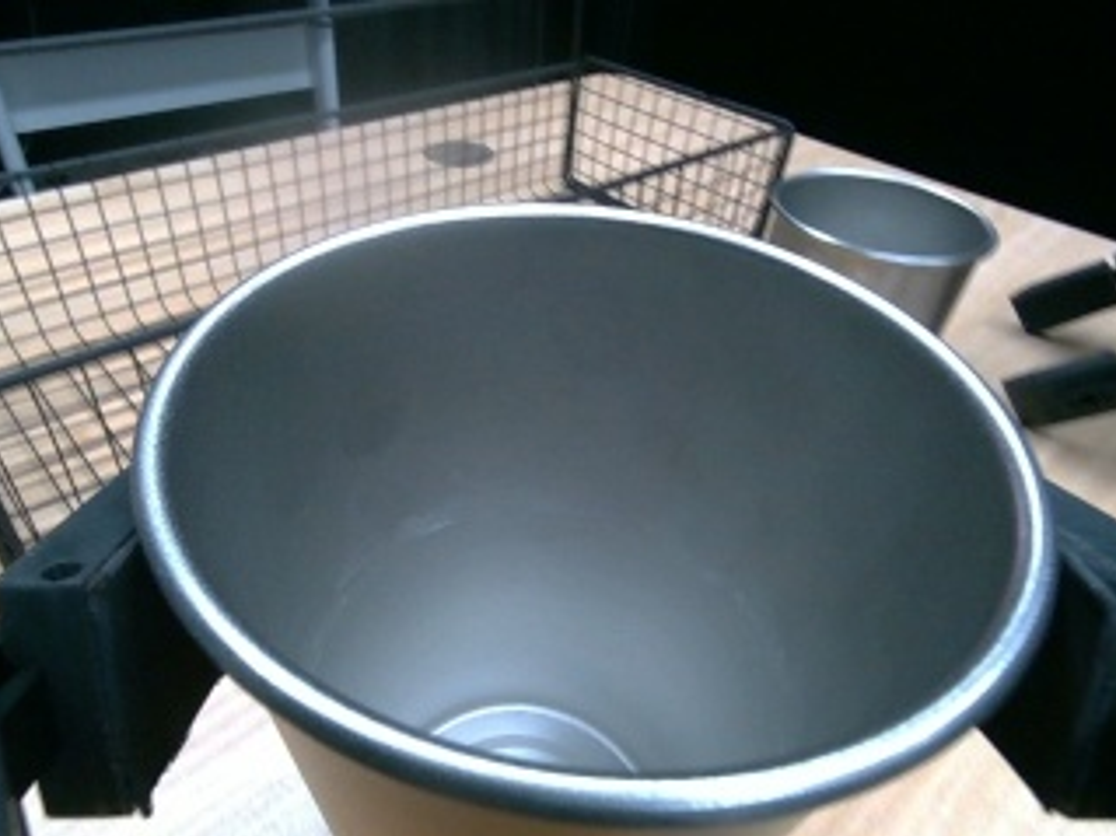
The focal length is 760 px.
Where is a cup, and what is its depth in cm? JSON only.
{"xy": [886, 229], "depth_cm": 30.6}
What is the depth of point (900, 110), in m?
1.12
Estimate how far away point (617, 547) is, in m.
0.12
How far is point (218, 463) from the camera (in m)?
0.08
